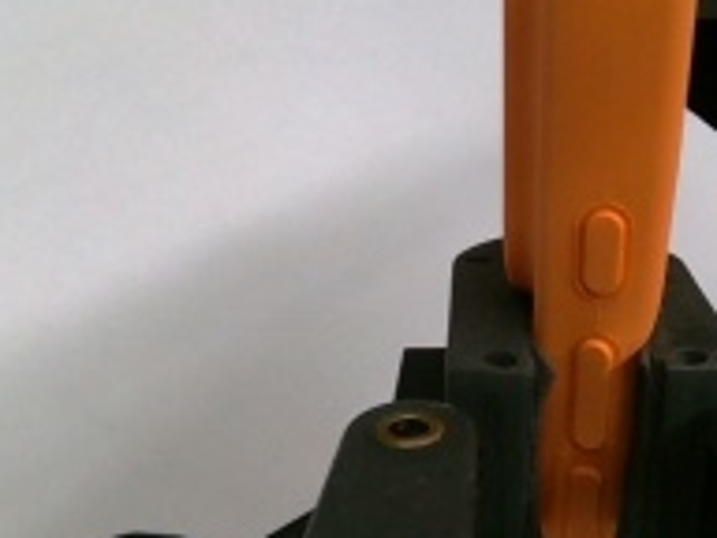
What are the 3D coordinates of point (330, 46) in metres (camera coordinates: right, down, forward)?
(-0.010, -0.101, 0.383)

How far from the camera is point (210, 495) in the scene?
225 millimetres

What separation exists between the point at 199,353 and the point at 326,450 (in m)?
0.048

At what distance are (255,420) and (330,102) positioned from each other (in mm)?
161

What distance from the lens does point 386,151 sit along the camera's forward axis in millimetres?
347

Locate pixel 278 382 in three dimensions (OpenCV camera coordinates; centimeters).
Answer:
(-2.3, 3.5, 25.5)

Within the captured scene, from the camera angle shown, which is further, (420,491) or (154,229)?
(154,229)

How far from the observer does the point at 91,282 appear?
0.259 metres

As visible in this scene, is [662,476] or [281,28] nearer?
[662,476]

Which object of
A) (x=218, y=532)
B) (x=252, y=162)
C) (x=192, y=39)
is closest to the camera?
(x=218, y=532)

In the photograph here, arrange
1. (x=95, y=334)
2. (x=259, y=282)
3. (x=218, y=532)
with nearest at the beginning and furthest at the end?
(x=218, y=532), (x=95, y=334), (x=259, y=282)

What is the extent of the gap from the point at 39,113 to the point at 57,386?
4.25 inches

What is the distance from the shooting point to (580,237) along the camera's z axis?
8.0cm

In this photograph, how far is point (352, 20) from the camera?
15.92 inches

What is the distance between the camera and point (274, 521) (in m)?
0.225

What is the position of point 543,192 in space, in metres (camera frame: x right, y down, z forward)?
(0.019, -0.008, 0.080)

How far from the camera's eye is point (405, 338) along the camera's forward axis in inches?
11.12

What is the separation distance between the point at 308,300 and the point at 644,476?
20.3cm

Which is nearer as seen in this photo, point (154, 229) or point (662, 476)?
point (662, 476)

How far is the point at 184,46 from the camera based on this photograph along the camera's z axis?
348 millimetres

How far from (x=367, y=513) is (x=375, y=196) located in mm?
267

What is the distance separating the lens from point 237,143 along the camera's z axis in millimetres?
320
